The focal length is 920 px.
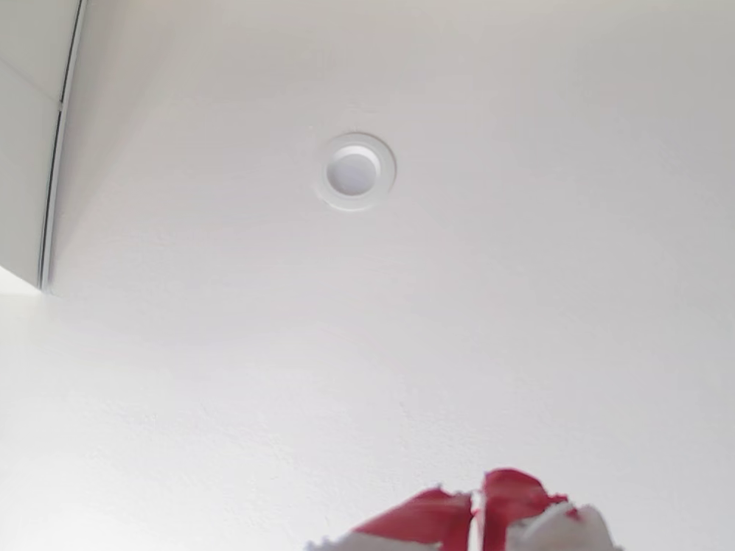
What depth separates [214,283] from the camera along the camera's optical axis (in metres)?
1.121

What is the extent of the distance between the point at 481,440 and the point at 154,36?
716mm

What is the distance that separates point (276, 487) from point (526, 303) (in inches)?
14.38

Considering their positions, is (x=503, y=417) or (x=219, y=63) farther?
(x=219, y=63)

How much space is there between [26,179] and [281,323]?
1.302ft

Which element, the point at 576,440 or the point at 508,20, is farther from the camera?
the point at 508,20

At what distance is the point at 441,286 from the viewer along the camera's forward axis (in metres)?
1.083

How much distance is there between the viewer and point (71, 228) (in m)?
1.167

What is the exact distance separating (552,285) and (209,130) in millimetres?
485

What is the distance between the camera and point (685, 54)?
1124 mm

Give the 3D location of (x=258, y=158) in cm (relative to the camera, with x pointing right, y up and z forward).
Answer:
(-14.0, 15.2, 115.5)

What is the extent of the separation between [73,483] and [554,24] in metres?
0.869

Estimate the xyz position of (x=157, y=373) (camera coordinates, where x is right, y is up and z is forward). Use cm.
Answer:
(-26.1, -12.0, 110.2)

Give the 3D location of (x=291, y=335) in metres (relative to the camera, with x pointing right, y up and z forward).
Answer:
(-0.091, -0.072, 1.091)

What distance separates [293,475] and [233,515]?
8.9cm

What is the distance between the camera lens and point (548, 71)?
3.735 feet

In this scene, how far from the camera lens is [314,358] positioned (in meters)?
1.080

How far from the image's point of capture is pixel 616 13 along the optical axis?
3.777 feet

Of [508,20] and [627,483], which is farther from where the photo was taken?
[508,20]

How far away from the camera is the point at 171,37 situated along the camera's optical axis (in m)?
1.221

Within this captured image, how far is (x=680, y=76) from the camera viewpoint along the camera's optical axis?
1.117m
